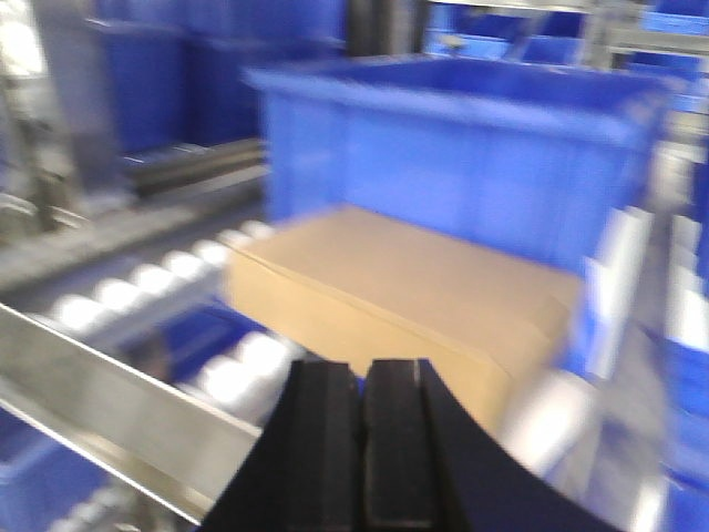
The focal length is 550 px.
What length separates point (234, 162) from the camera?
0.832 meters

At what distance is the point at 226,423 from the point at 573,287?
25.7 centimetres

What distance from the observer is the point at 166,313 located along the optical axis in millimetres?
486

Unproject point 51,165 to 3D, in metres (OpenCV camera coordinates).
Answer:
(-0.290, -0.080, 0.530)

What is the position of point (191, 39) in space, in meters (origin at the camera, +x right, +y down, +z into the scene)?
(-0.249, -0.320, 0.842)

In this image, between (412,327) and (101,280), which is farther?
(101,280)

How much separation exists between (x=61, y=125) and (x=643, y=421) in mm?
521

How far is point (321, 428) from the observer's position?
0.300 feet

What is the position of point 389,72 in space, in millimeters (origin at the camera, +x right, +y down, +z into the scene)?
(43, -217, 676)

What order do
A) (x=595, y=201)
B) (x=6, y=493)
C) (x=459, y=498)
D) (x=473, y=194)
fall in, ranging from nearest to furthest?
(x=459, y=498)
(x=595, y=201)
(x=473, y=194)
(x=6, y=493)

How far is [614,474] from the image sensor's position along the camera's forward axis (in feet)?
0.955

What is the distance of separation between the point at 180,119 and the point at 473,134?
0.590 m

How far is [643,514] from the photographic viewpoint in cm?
27.6

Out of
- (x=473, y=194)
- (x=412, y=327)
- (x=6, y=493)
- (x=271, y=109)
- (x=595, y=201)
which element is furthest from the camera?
(x=6, y=493)

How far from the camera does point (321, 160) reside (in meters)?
0.536

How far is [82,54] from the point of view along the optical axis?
505mm

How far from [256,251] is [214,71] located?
20.80 inches

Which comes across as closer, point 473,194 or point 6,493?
point 473,194

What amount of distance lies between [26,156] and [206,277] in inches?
8.39

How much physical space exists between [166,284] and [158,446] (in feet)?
0.580

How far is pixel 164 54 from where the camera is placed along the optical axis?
2.708ft

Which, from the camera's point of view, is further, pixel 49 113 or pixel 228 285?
pixel 49 113

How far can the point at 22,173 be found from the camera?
546 mm
